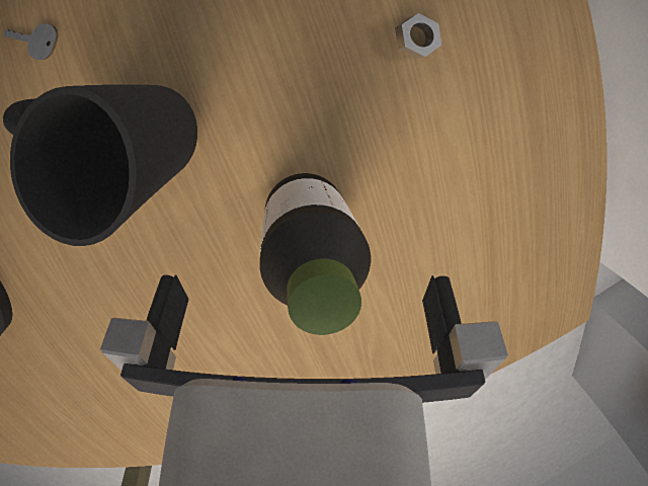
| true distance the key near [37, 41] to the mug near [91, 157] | 4.4 inches |
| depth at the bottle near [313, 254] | 5.6 inches |
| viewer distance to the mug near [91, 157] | 6.6 inches |
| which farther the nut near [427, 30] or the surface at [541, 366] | the surface at [541, 366] |
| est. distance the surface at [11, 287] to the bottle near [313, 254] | 12.1 inches |
